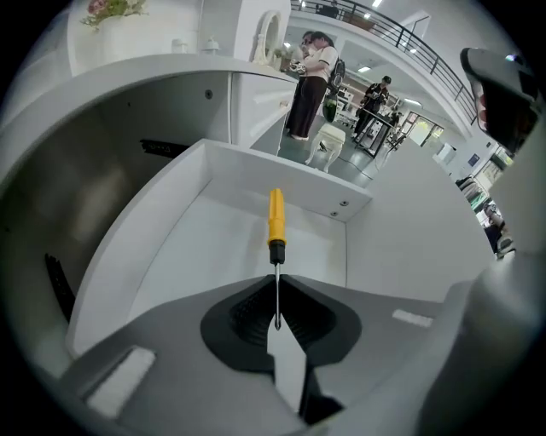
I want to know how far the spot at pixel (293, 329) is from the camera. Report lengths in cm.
I'd say 8.5 centimeters.
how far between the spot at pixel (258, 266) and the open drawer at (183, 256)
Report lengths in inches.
They're about 4.3 inches apart.
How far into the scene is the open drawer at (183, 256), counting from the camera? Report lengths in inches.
It's roughly 6.2 inches from the lens.
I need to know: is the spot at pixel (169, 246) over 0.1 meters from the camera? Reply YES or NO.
YES
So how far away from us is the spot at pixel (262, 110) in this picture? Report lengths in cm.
Looks like 25.0 centimeters.
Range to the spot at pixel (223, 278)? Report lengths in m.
Maybe 0.157 meters.
